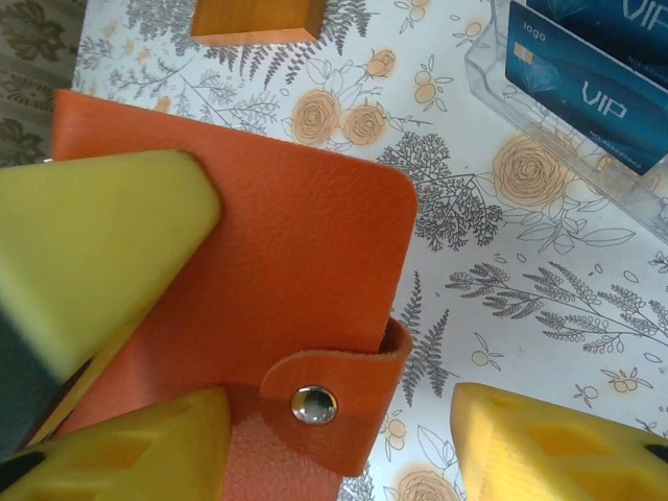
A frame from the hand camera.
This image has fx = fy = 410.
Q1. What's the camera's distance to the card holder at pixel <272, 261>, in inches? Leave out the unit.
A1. 3.1

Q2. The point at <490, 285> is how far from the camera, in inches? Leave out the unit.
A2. 8.6

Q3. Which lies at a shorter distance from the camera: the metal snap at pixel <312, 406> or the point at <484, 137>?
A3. metal snap at pixel <312, 406>

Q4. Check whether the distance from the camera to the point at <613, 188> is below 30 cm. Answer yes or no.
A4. Yes.

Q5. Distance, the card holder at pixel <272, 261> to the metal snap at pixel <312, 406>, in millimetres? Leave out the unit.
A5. 31

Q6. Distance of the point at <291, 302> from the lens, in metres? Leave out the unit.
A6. 0.082

